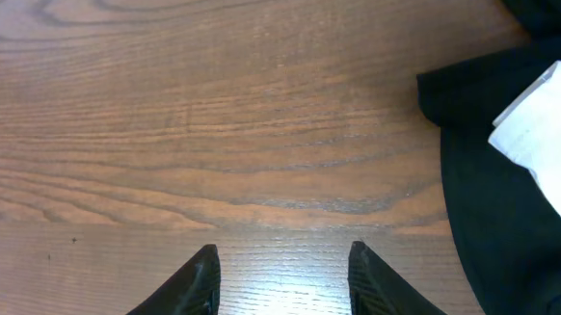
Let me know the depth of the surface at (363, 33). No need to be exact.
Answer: I'd say 9 in.
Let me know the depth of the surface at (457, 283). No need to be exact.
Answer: I'd say 8 in.
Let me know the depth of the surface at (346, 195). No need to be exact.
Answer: I'd say 9 in.
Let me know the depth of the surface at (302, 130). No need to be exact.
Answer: I'd say 10 in.
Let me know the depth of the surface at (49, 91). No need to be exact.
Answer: I'd say 14 in.
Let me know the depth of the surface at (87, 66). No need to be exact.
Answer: I'd say 13 in.
